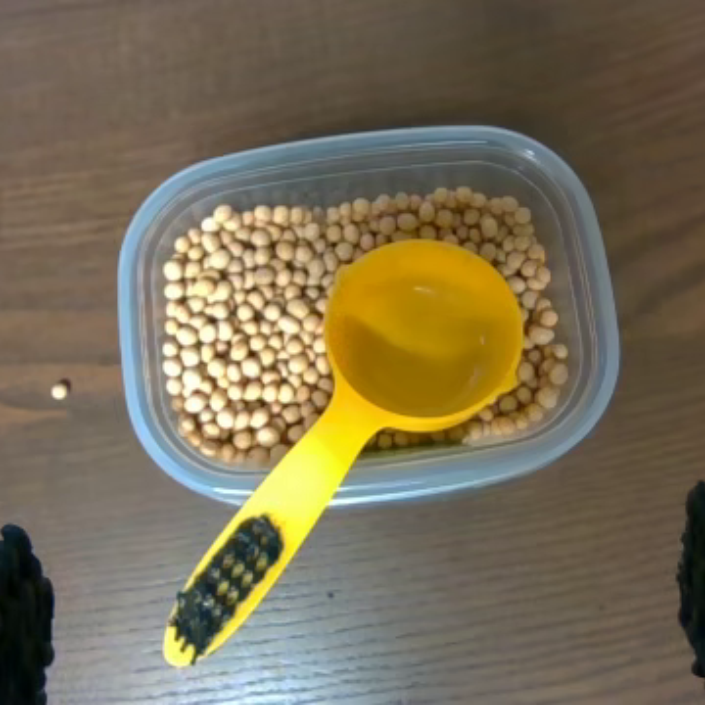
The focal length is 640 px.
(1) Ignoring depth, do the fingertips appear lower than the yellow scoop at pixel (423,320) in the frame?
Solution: Yes.
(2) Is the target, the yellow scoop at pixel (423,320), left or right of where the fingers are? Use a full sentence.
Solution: Relative to the gripper, the yellow scoop at pixel (423,320) is on the right.
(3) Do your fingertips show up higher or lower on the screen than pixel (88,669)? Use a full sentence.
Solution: The fingertips are higher in the photo.
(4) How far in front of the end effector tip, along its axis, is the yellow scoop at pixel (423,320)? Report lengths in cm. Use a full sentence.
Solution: Measured along the approach axis, the fingertips are short of the yellow scoop at pixel (423,320) by 13 cm.
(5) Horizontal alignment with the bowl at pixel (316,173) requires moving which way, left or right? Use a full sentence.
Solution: Relative to my fingers, the bowl at pixel (316,173) is on my left.
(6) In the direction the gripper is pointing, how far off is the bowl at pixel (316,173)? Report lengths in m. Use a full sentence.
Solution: The gripper's remaining advance to be level with the bowl at pixel (316,173) is 0.16 m.
